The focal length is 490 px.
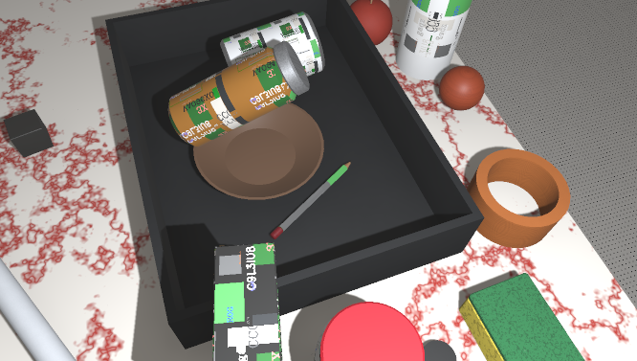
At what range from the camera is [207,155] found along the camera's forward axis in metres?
0.56

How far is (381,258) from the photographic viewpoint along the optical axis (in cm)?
45.5

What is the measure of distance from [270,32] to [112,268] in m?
0.31

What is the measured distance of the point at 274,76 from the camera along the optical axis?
19.32 inches

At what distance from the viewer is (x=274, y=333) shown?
28.4 centimetres

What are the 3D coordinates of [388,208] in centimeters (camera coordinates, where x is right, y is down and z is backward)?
(7.9, 3.1, -55.4)

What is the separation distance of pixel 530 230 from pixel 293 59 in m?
0.30

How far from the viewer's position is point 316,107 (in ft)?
2.08

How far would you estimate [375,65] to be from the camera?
593 mm

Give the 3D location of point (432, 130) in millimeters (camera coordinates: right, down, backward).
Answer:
(146, -64, -624)

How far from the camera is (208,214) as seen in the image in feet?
1.77

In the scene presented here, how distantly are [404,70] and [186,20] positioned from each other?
29.8 cm

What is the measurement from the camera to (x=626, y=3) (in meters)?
1.93

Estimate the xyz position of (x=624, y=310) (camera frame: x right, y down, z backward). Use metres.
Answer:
(0.312, 0.133, -0.501)

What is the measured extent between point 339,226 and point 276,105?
0.15 meters

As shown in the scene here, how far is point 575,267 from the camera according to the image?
526 millimetres
